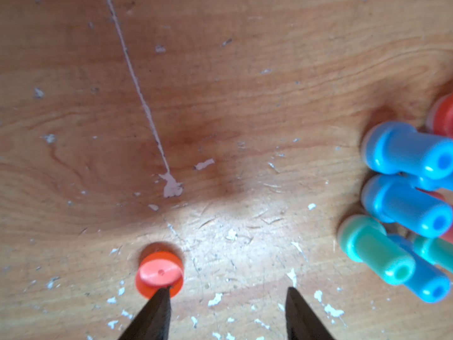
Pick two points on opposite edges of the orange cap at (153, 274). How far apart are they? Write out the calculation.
Actual size ≈ 2.7 cm
Opposite edges: (136, 276), (184, 273)
Size in pixels = √((184 - 136)² + (276 - 273)²) = 48 px
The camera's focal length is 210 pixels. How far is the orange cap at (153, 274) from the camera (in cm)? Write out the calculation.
Distance = focal length × actual size / size in pixels = 210 × 2.7 / 48 = 11.8 cm
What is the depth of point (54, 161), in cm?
10.0
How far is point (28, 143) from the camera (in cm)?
9.6
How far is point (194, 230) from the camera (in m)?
0.12
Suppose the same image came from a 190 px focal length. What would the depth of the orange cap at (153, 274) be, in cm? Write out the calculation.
Distance = focal length × actual size / size in pixels = 190 × 2.7 / 48 = 10.7 cm
